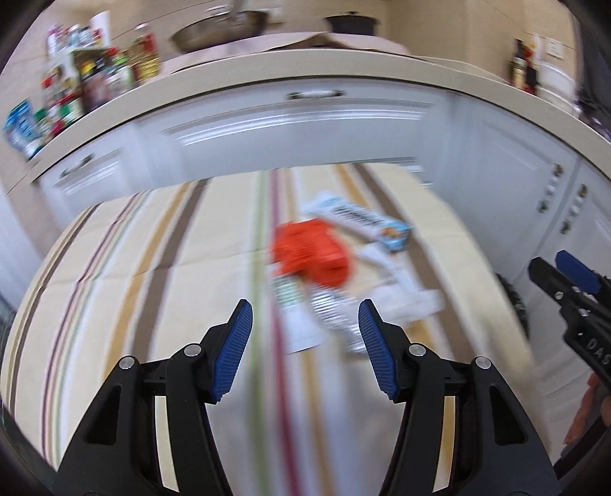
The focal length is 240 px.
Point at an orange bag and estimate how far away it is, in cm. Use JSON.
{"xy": [304, 248], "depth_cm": 20.1}
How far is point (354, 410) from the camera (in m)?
0.133
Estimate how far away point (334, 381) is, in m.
0.151
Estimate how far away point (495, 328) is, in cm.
15.9
